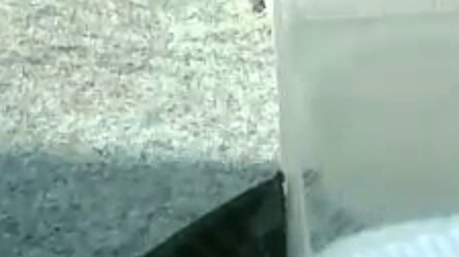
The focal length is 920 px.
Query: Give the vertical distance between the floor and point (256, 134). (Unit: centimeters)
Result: It's 0.0 cm up.
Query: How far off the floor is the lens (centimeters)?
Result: It's 27.7 cm up.
